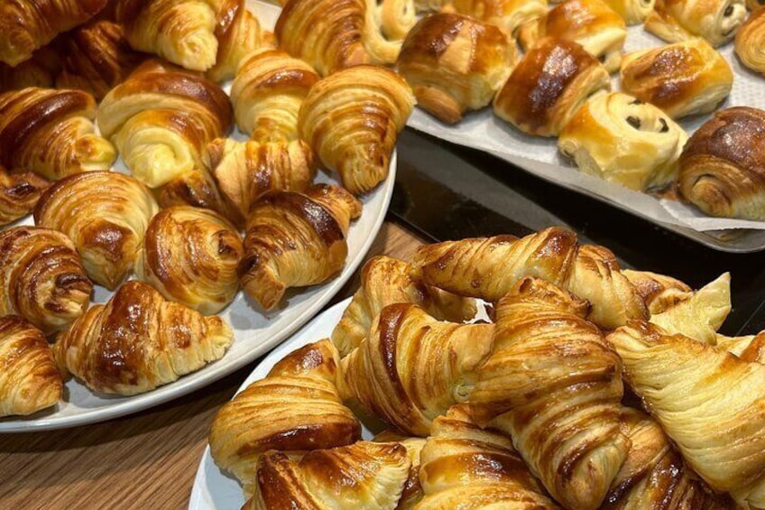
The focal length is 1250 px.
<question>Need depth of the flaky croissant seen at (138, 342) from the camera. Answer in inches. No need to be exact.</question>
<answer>Roughly 28 in.</answer>
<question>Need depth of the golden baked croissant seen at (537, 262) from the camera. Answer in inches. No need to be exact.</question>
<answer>Roughly 24 in.</answer>
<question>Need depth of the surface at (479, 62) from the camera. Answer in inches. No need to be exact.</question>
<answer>Roughly 36 in.</answer>
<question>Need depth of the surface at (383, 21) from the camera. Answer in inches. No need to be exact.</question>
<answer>Roughly 39 in.</answer>
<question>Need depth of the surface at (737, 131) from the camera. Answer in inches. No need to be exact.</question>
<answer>Roughly 33 in.</answer>
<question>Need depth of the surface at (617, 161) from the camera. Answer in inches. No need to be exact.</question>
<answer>Roughly 34 in.</answer>
